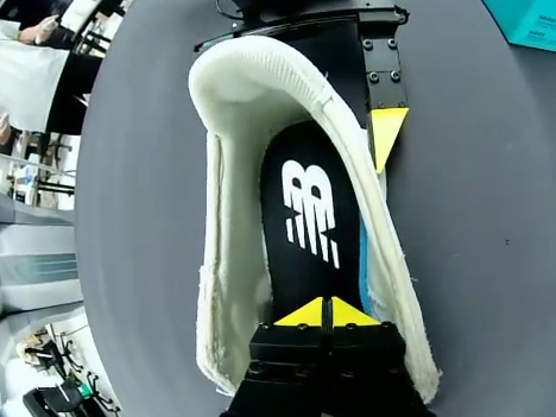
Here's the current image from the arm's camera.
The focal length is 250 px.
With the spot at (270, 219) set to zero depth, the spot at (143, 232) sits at 11.2 cm.
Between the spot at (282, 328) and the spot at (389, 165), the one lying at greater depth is the spot at (389, 165).
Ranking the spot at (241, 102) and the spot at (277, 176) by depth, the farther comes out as the spot at (277, 176).
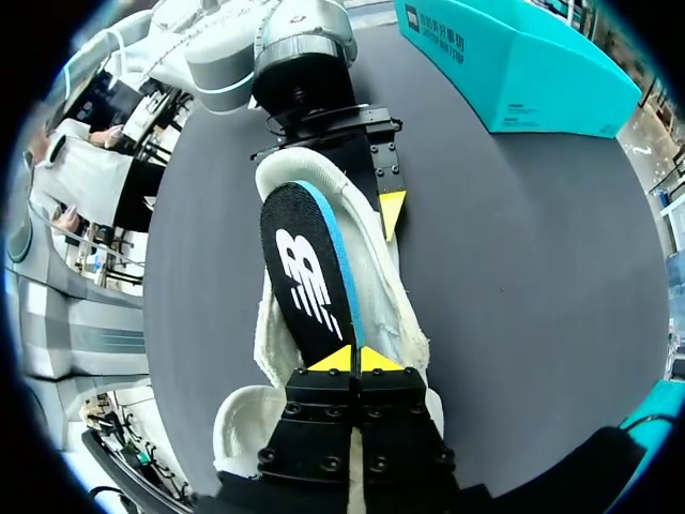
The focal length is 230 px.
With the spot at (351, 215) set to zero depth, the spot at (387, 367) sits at -3.2 cm.
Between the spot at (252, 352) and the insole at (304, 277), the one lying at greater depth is the spot at (252, 352).
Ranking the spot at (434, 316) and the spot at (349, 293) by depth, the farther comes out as the spot at (434, 316).
